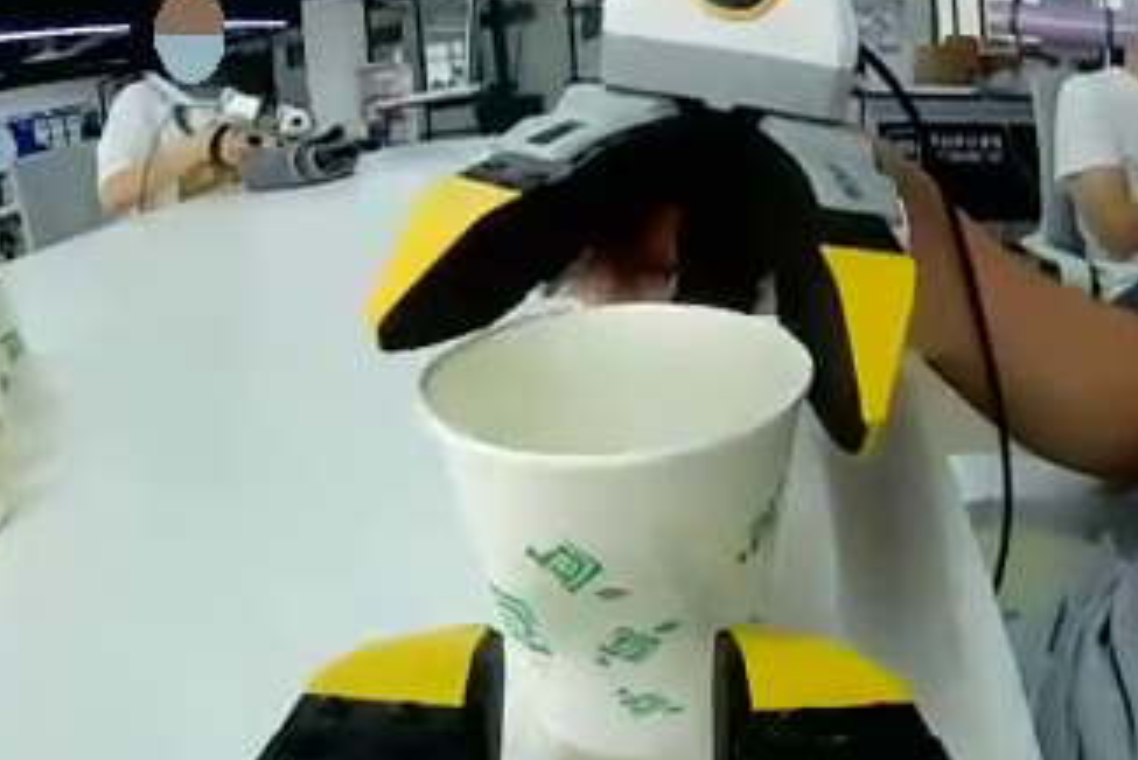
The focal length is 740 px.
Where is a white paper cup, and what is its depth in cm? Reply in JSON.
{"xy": [618, 513], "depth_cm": 11.6}
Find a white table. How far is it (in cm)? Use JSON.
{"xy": [110, 576], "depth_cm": 20.1}
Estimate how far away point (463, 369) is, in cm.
15.4
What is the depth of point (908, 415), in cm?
28.2
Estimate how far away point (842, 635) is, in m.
0.172
